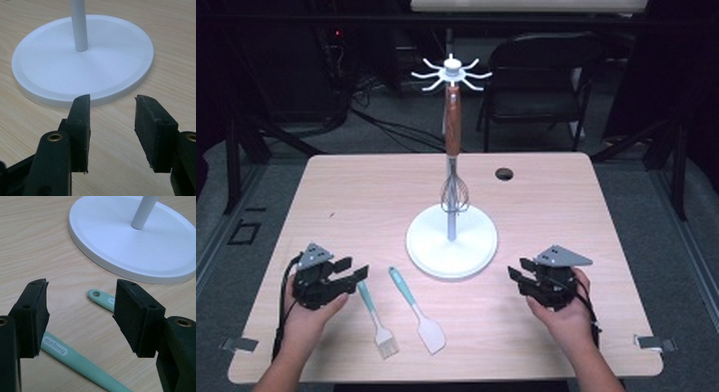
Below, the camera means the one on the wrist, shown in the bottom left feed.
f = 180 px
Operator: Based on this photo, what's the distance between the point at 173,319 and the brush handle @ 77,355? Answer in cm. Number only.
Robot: 9.5
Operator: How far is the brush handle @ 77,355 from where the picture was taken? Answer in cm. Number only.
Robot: 15.0
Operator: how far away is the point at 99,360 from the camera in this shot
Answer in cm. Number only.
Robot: 16.0
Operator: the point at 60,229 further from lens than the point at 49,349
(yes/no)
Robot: Yes
